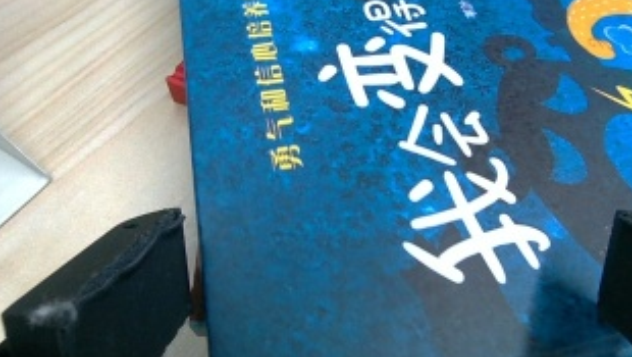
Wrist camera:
- Need depth of the spot at (353, 321) from the camera. A rough figure will do.
- ~9 cm.
- Need depth of the spot at (135, 3) from the camera. A rough figure will do.
- ~20 cm.
- Need depth of the spot at (155, 156) from the camera. A rough figure will do.
- ~16 cm.
- Need depth of the spot at (107, 349) from the camera. A rough figure will do.
- ~6 cm.
